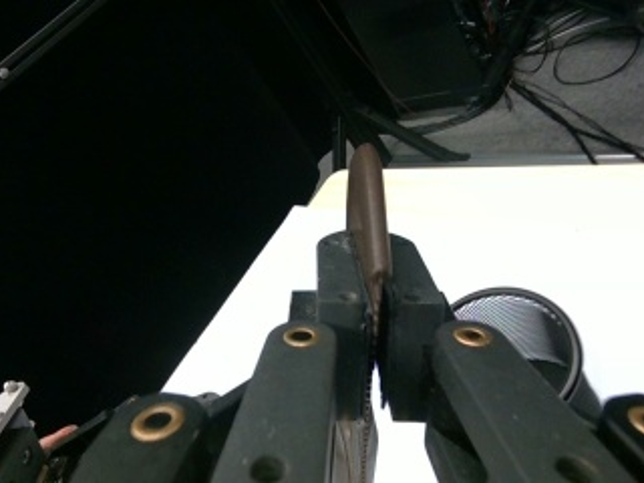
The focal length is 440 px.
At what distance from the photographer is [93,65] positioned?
3.598 feet

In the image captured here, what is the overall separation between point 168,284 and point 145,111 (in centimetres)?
49.8

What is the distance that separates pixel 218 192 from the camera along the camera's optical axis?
1.403m

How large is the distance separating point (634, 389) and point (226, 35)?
140.8 cm

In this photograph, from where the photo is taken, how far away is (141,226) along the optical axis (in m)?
1.234

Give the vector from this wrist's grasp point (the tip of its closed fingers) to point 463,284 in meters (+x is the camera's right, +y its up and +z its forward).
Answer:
(0.124, -0.034, 0.298)

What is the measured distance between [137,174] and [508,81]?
1.337m

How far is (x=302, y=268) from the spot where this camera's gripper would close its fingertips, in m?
0.450

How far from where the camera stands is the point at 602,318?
32.0 centimetres

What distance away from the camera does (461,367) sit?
0.211 ft

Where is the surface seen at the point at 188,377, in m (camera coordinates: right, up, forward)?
(-0.168, -0.170, 0.549)

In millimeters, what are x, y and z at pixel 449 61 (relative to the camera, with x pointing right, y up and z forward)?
(455, 642, 1550)

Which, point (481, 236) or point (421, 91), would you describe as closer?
point (481, 236)

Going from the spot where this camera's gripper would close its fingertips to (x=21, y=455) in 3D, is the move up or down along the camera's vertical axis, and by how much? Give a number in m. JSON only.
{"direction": "down", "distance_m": 0.108}

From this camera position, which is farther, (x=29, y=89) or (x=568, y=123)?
(x=568, y=123)

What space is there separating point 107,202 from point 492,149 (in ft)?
3.950

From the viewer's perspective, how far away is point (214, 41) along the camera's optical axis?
1.339 metres

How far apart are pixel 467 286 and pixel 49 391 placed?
3.766ft

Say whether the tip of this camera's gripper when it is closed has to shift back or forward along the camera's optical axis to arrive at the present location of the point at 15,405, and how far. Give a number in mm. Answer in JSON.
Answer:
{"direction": "forward", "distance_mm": 111}

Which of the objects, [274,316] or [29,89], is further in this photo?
[29,89]

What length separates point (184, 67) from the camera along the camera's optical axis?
127.6 cm

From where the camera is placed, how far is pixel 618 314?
1.033 ft

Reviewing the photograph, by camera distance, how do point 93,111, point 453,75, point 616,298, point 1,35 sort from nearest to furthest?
point 616,298, point 1,35, point 93,111, point 453,75

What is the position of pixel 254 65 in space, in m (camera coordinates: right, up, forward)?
(-0.224, 0.585, 1.451)

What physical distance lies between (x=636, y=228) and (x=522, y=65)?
1.552 metres

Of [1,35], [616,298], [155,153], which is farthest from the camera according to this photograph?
[155,153]

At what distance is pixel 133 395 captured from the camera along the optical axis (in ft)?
4.157
